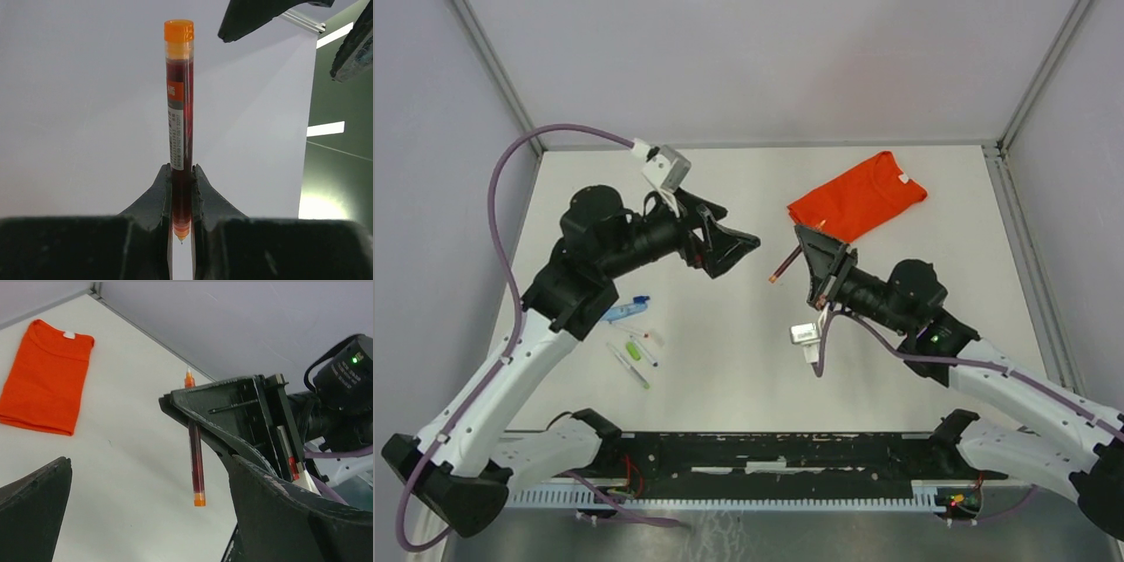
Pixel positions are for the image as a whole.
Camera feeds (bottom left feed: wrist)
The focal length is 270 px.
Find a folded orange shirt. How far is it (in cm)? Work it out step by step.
Position in the image: (43, 377)
Endpoints: (11, 368), (82, 391)
Size in the image = √((82 - 11)² + (391 - 368)²) = 75 px
Physical size ≈ 15.2 cm
Distance from the camera = focal length · physical size / size in the image = 270 · 15.2 / 75 = 54.7 cm
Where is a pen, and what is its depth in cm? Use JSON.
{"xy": [194, 461], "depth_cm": 22.4}
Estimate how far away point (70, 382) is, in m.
0.601
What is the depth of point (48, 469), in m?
0.117
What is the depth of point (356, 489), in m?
0.711
